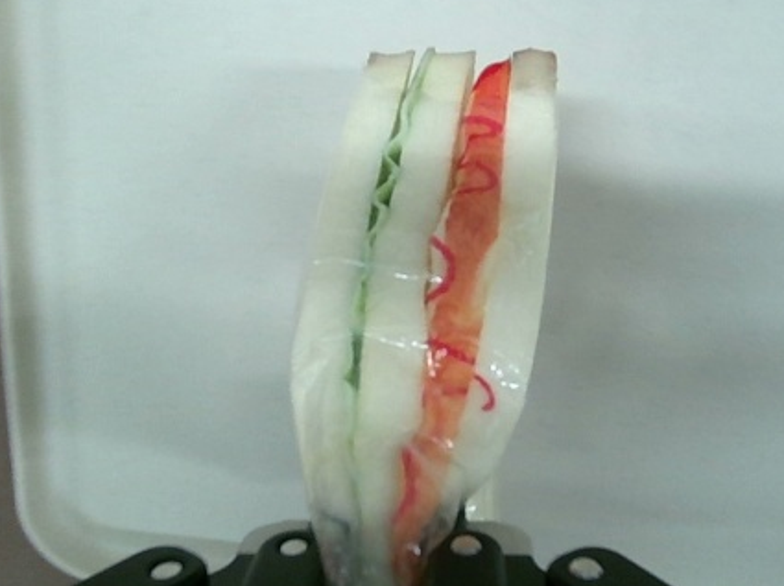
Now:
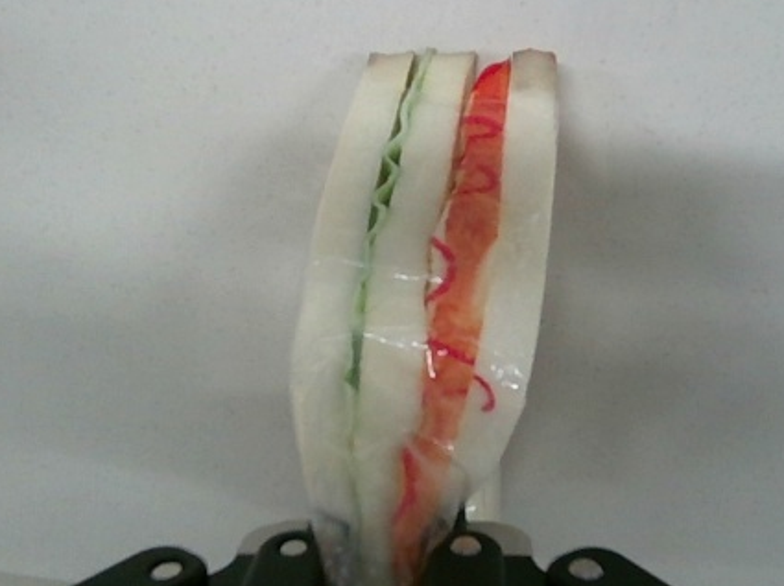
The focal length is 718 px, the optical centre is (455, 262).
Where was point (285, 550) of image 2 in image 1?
on the gripper
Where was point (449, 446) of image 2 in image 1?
moved
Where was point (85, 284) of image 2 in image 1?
[227, 285]
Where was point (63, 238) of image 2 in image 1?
[211, 248]
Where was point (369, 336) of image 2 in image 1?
moved
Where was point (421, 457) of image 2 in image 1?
moved
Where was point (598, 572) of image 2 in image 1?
on the gripper
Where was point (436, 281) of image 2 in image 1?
moved
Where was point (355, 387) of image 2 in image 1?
moved
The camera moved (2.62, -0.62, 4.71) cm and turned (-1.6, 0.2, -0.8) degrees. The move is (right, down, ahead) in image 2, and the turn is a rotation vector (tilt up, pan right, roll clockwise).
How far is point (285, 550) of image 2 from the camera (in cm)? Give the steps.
Same point in image 1: it moves with the camera, so can't triangulate
Depth by eye ≈ 11.6 cm
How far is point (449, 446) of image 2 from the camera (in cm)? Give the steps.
Same point in image 1: it moved, so can't triangulate
Depth by eye ≈ 12.7 cm
